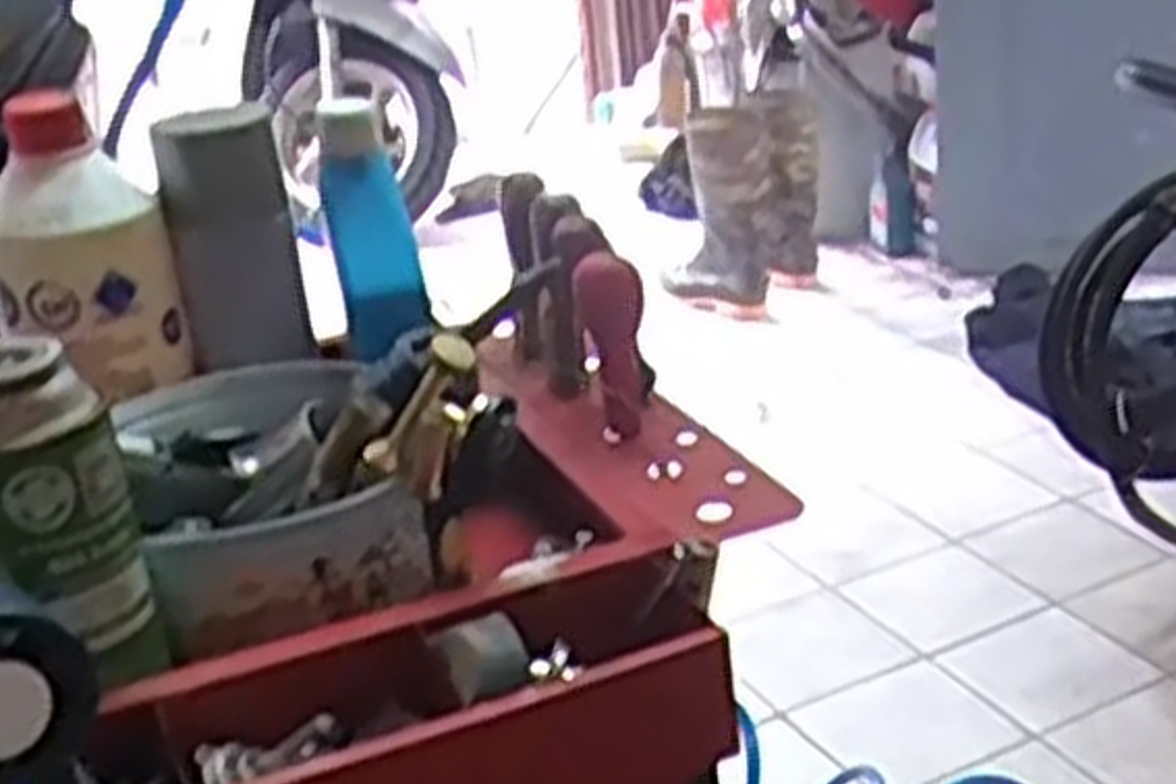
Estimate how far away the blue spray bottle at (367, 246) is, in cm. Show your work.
Opposite edges: (342, 97), (390, 349)
Physical size: about 13.6 cm
Apparent size = sqrt((390 - 342)^2 + (349 - 97)^2) = 257 px
Focal length: about 1630 px
Depth = focal length * physical size / apparent size = 1630 * 13.6 / 257 = 86.3 cm
